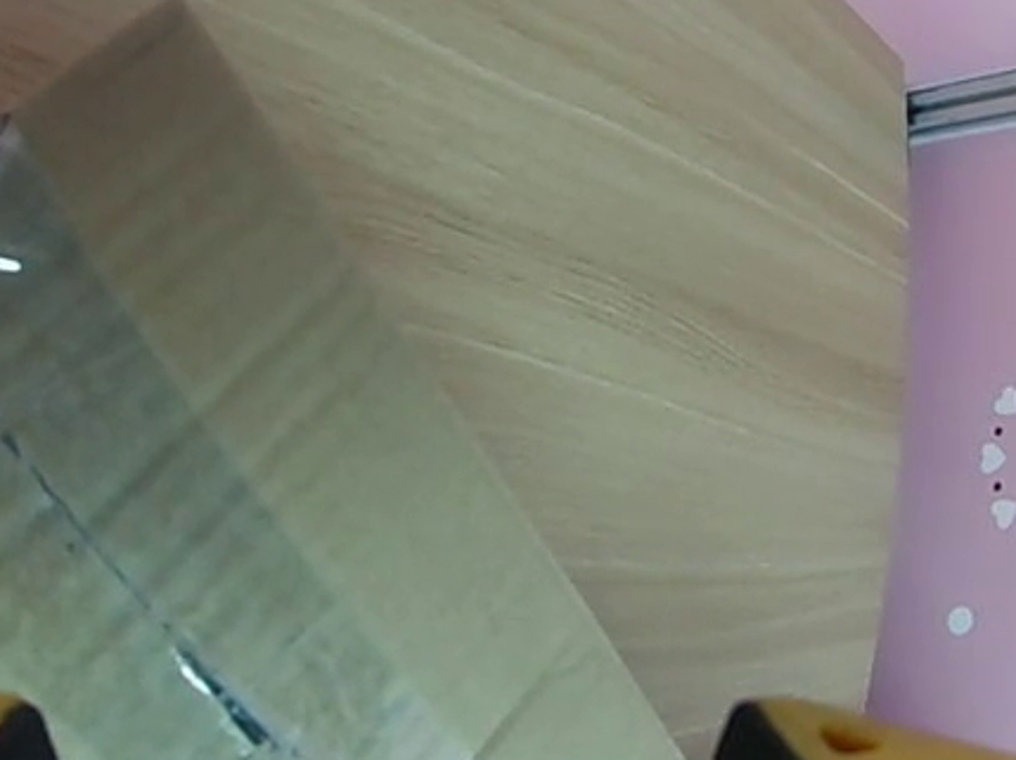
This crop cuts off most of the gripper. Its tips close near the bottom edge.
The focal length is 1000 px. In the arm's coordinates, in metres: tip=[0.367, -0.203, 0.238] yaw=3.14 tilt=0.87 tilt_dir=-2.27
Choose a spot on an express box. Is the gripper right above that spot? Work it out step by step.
Express box: at (126, 477)
Going straight down, the gripper lands at: (137, 634)
Error right in the image: about -0.002 m
Error up in the image: about 0.024 m
Image right, in the arm's axes = (cos(yaw), sin(yaw)) = (cos(3.14), sin(3.14)) = (-1.000, 0.002)
Image up, in the arm's axes = (-sin(yaw), cos(yaw)) = (-0.002, -1.000)
Move = error right * image right + error up * image up = -0.002 * (-1.000, 0.002) + 0.024 * (-0.002, -1.000) = (0.002, -0.024) m
Target = tip + move = (0.367, -0.203) + (0.002, -0.024) = (0.369, -0.227) m
Distance to move = sqrt(0.002^2 + (-0.024)^2) = 0.024 m
Lined up (within 0.02 m)? 0.024 >= 0.02, so no
